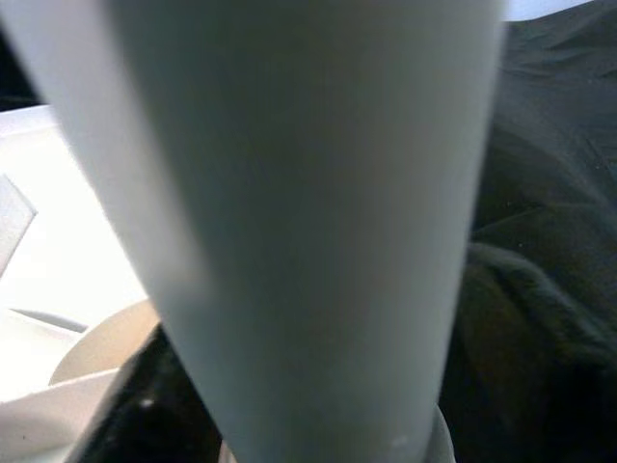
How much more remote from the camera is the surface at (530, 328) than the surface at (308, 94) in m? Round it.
0.02 m
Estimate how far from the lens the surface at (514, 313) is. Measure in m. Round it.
0.07 m
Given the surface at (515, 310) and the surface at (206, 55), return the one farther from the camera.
The surface at (515, 310)
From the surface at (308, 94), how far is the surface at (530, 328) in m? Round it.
0.05 m
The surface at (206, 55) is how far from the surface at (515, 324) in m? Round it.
0.06 m
